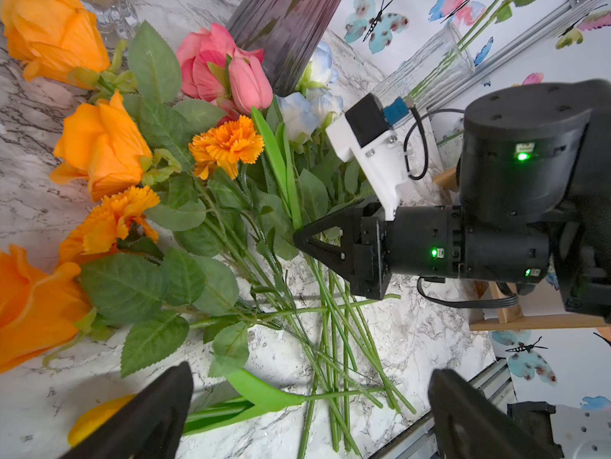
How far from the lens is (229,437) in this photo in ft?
0.73

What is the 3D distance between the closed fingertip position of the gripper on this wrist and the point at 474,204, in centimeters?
13.4

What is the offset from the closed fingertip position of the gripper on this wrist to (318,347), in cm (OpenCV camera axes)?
(1.4, 8.0, 21.0)

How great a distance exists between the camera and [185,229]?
0.22 meters

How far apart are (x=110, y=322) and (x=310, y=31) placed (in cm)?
30.4

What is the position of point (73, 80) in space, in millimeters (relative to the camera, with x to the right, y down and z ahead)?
(-180, -109, 206)

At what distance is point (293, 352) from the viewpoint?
28.2 cm

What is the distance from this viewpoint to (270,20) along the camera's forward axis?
10.45 inches

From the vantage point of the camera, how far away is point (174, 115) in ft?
0.74

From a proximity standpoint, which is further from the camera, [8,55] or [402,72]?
[402,72]

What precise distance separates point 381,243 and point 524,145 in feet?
0.32

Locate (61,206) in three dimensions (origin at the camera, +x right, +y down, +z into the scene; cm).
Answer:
(-18.5, -1.6, 19.9)

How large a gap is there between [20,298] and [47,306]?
0.040ft

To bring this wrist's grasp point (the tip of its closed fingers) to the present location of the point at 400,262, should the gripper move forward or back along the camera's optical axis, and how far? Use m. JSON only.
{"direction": "forward", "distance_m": 0.096}

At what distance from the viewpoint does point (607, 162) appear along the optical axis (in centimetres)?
11.5

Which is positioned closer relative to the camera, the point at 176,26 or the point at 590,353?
the point at 176,26

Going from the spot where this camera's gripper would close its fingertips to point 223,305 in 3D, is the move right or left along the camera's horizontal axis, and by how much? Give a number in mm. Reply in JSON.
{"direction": "left", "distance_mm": 67}

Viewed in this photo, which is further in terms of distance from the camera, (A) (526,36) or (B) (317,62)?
(A) (526,36)

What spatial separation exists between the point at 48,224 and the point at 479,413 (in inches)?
10.66

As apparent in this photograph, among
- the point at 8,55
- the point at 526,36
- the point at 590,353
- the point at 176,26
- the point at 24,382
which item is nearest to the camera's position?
the point at 24,382

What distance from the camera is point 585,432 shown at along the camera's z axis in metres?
0.30

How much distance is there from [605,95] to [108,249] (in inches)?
11.02

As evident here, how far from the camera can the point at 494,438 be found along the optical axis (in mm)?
62

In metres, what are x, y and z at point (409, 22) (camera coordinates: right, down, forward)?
(0.238, -0.438, 0.587)

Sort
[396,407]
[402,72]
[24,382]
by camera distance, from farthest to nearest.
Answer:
[402,72] → [396,407] → [24,382]

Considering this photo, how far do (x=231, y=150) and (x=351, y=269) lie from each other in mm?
135

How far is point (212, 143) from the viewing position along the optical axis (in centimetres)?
21.9
